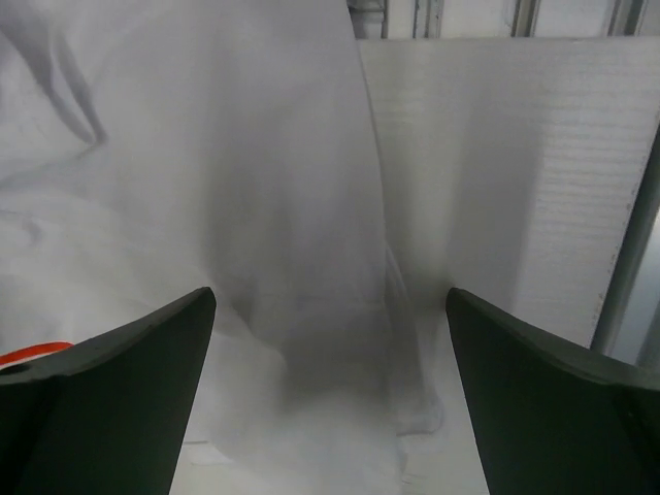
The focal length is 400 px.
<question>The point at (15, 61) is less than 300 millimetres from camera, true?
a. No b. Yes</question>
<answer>b. Yes</answer>
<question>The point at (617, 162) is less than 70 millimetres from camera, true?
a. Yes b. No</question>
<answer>b. No</answer>
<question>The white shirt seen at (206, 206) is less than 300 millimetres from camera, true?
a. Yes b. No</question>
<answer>a. Yes</answer>
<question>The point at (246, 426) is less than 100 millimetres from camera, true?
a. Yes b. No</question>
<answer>b. No</answer>
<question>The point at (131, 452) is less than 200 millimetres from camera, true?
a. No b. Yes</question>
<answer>b. Yes</answer>
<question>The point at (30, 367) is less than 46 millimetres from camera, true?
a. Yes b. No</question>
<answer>b. No</answer>
